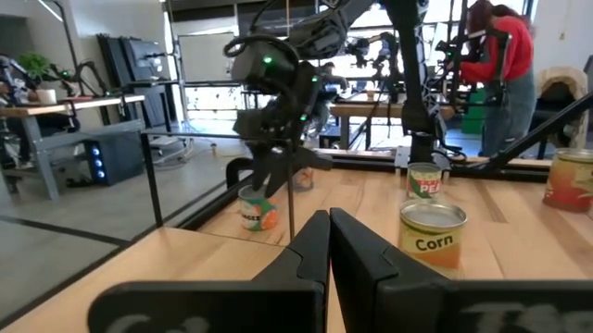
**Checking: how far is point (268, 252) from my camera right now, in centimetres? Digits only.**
35.7

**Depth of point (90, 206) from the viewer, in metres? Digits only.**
2.655

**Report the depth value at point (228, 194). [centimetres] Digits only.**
60.3

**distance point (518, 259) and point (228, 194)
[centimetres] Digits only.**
48.6

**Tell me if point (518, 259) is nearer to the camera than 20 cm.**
no

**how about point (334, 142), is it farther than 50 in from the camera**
yes

